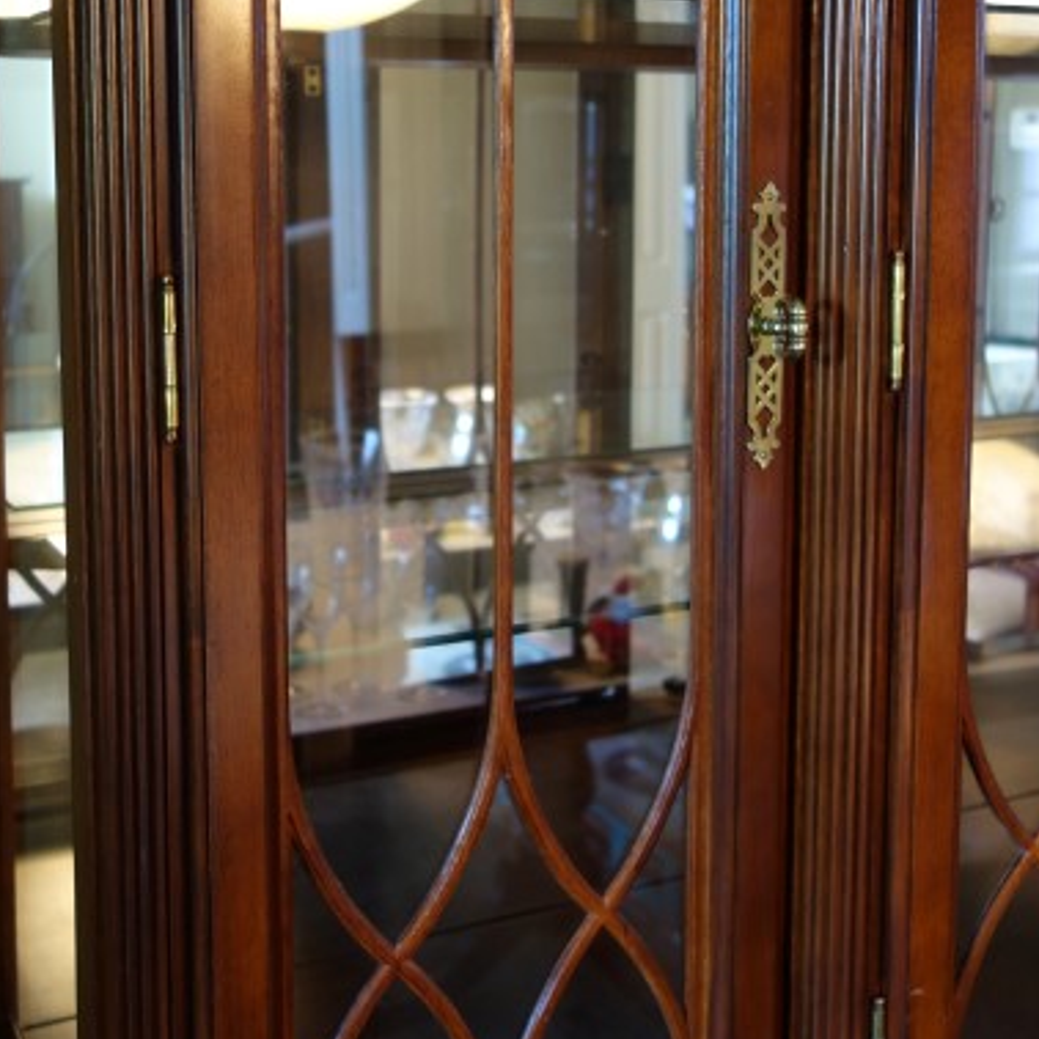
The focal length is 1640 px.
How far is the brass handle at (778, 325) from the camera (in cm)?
89.1
